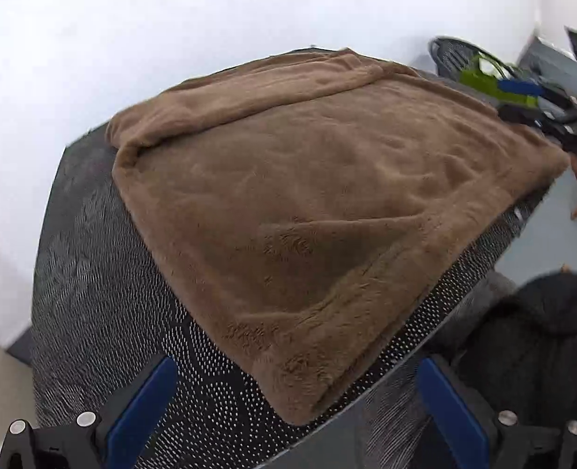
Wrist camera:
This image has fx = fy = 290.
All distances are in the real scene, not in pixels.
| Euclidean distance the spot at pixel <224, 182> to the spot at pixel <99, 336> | 167 millimeters |
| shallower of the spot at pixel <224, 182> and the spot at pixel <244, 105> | the spot at pixel <224, 182> |
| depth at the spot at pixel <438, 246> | 165 millimeters |
